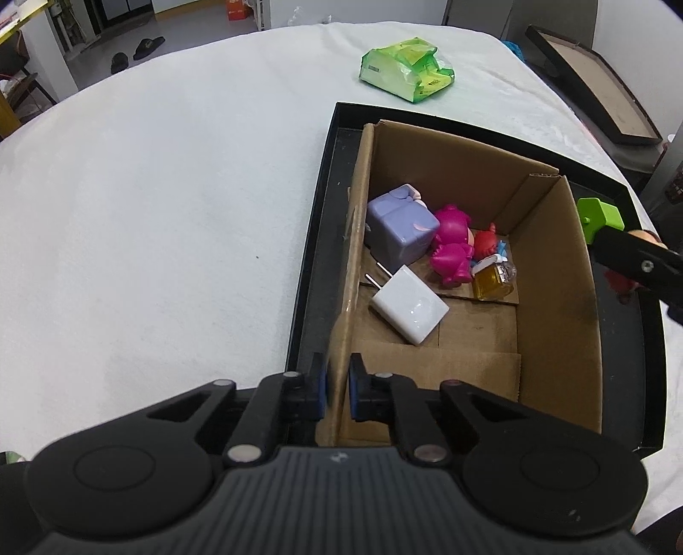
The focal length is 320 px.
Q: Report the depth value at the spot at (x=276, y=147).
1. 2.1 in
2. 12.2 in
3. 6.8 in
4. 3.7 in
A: 2. 12.2 in
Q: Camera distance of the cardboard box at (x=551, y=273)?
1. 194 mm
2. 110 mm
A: 1. 194 mm
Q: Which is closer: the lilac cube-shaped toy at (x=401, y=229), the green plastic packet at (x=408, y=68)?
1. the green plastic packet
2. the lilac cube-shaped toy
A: 2. the lilac cube-shaped toy
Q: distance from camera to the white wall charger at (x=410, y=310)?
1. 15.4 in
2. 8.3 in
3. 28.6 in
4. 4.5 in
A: 2. 8.3 in
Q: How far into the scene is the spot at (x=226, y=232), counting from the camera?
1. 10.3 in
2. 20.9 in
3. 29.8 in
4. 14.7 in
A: 1. 10.3 in
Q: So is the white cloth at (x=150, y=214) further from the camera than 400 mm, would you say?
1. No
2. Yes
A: 1. No
